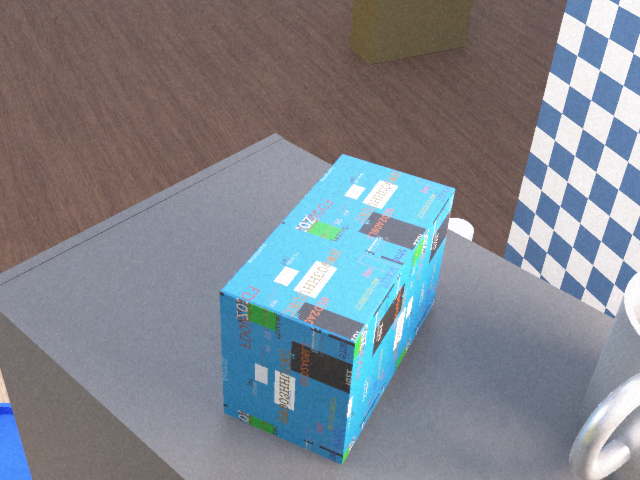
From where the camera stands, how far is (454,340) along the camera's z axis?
1.380 ft

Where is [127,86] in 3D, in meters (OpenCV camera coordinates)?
(-0.605, -0.482, 2.582)

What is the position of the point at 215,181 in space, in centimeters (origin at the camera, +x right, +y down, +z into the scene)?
(-6.6, -3.7, 52.0)

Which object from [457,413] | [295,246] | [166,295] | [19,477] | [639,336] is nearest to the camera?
[639,336]

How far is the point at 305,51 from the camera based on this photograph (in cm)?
283.3

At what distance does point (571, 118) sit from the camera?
98.2 centimetres

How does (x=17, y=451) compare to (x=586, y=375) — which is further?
(x=17, y=451)

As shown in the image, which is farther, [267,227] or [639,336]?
[267,227]

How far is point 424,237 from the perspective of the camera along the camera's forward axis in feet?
1.194

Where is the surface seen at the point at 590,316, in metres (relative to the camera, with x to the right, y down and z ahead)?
(0.145, 0.041, 0.440)

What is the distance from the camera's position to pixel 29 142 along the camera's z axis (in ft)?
7.567

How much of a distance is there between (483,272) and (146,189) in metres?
1.789

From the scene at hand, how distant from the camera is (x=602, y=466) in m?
0.334

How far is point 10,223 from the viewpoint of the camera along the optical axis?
202.2cm

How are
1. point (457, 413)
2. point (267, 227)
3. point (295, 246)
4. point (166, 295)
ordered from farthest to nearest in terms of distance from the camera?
point (267, 227), point (166, 295), point (457, 413), point (295, 246)

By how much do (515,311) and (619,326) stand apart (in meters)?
0.105

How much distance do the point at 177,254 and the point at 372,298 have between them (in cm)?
16.8

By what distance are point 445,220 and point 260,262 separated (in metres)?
0.102

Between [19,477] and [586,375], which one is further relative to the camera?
[19,477]

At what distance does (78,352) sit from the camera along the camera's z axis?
1.317 ft

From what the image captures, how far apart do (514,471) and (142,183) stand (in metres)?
1.920

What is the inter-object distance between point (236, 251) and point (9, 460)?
44.2 cm

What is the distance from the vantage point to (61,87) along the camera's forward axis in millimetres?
2556
